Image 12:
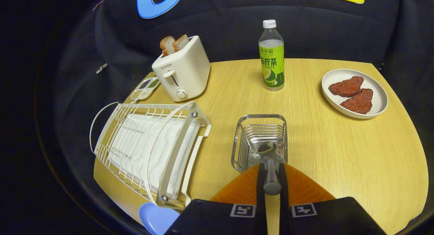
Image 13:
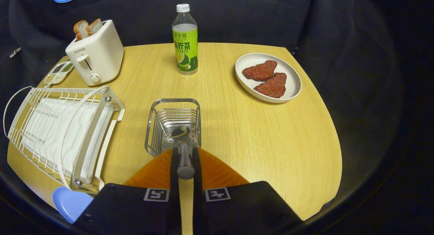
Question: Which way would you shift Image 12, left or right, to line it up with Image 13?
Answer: left

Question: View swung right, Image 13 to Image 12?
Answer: no

